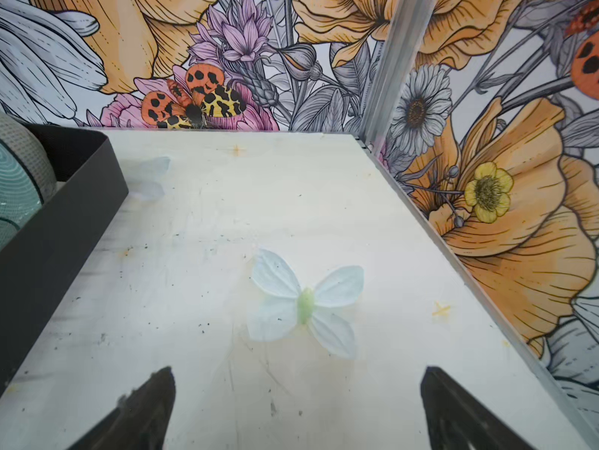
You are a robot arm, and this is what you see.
sensor-to-point (178, 369) distance: 6.3 inches
point (507, 128)/point (19, 405) closer to camera: point (19, 405)
point (256, 133) depth: 15.7 inches
estimated depth of point (562, 234): 9.2 inches
shallower of point (398, 436) and point (168, 17): point (398, 436)
